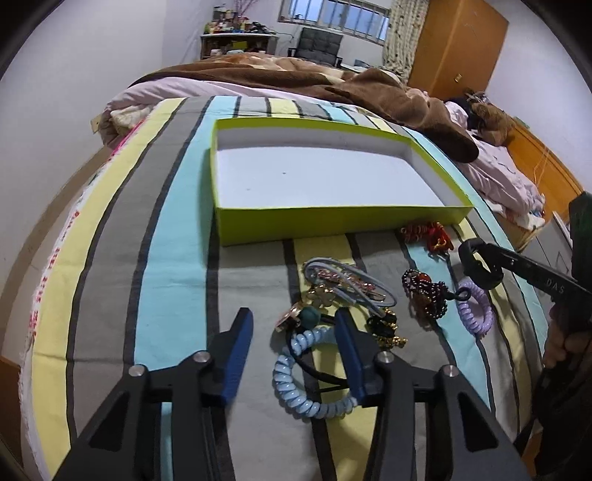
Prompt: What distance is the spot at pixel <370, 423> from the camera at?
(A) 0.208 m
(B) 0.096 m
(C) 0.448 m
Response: B

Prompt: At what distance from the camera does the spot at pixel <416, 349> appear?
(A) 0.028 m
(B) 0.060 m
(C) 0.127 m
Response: C

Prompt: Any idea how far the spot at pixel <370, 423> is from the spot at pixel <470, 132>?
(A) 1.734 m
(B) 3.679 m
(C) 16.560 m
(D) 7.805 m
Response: A

